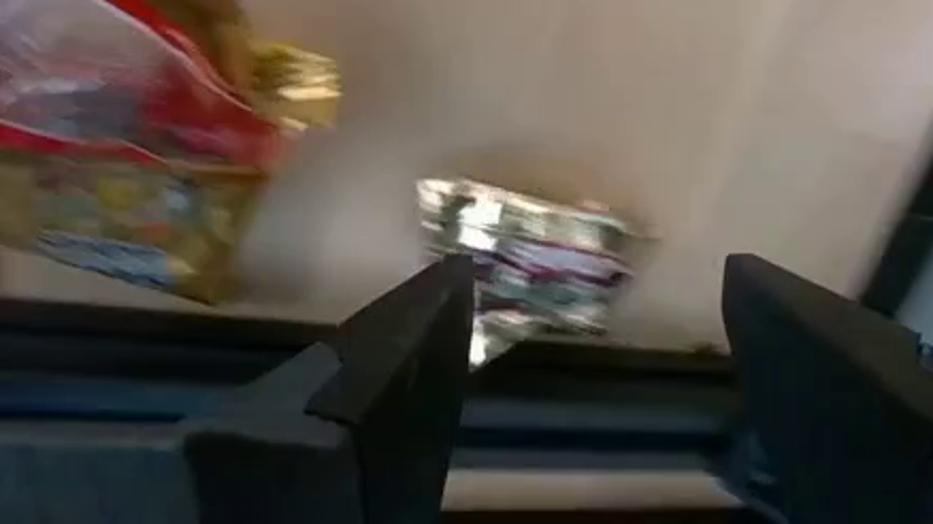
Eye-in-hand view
[request] Suppose a robot labels objects in order along a horizontal pass, and the shiny silver sweet at (531,258) gets a later label than the red-and-gold packet at (62,99). Did it start at the right or left?
[reply] Left
[request] From the camera, which is not to the left of the other, the shiny silver sweet at (531,258) or the red-and-gold packet at (62,99)?
[reply] The shiny silver sweet
